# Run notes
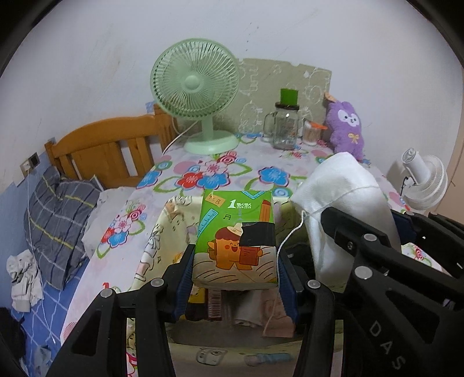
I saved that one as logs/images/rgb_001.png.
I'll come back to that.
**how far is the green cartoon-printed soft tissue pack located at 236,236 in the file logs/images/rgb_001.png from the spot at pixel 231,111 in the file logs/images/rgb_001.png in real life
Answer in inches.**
22.9 inches

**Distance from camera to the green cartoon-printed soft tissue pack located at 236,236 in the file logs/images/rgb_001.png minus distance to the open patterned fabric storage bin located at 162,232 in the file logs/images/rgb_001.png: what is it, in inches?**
-2.1 inches

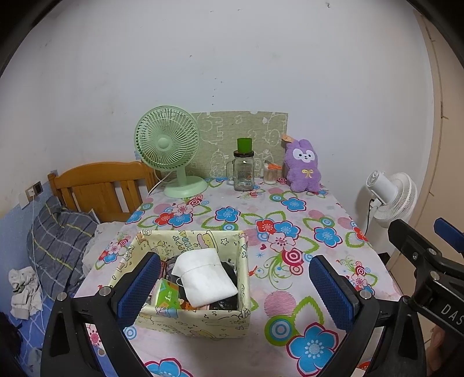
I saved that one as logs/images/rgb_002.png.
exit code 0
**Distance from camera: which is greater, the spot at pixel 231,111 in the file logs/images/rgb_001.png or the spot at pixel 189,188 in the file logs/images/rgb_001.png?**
the spot at pixel 231,111 in the file logs/images/rgb_001.png

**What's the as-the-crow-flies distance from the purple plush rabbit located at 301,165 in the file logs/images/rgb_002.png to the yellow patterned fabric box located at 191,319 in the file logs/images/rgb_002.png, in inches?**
23.7 inches

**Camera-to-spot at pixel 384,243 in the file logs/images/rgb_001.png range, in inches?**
2.4 inches

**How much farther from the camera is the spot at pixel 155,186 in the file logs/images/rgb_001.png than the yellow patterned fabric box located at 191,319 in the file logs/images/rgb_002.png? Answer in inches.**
8.1 inches

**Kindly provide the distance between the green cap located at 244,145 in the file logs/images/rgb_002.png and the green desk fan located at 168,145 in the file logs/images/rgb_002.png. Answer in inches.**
9.9 inches

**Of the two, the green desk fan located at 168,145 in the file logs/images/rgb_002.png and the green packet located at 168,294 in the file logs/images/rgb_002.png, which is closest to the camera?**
the green packet

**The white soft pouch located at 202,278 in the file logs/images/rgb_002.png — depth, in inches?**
9.4 inches

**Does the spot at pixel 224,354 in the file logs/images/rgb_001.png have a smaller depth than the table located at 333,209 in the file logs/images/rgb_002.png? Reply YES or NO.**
YES

